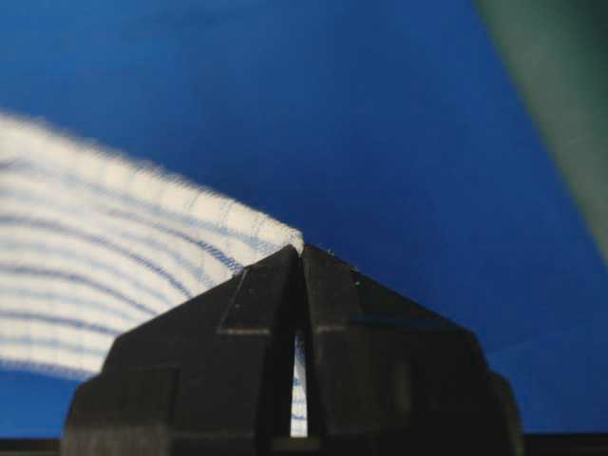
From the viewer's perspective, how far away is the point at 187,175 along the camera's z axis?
366 millimetres

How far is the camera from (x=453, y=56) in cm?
42.3

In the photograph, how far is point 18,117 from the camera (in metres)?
0.379

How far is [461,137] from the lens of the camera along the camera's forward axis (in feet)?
1.282

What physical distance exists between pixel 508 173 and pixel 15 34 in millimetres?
334

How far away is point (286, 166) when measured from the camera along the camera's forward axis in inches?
14.67

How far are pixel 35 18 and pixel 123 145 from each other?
0.128 meters

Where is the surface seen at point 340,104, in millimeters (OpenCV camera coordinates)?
(26, -86, 397)

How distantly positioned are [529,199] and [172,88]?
233mm

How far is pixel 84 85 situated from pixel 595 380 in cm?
34.7

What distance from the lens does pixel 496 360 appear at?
325 millimetres

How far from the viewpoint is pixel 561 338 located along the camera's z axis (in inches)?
13.13

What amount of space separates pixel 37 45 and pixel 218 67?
0.121 m

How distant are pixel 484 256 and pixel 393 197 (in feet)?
0.205

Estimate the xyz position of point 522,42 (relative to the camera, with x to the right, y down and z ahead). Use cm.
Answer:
(15.0, -13.1, 41.6)

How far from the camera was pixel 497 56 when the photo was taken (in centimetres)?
42.5

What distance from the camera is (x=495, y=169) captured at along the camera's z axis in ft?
1.250

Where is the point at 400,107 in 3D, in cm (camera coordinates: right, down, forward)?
(6.5, -8.4, 39.9)
